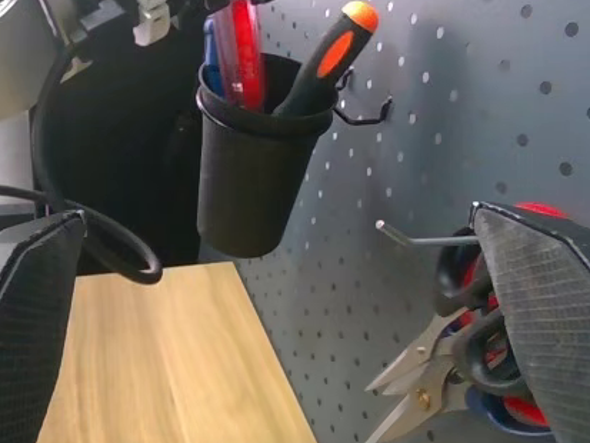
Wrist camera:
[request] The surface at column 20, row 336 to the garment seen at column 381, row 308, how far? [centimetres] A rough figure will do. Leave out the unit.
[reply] not in this picture
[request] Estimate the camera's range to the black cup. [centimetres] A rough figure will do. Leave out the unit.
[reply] 33
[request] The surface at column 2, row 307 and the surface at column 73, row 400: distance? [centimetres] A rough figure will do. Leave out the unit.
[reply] 41
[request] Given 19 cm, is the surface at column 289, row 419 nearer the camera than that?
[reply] no
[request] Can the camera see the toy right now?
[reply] no
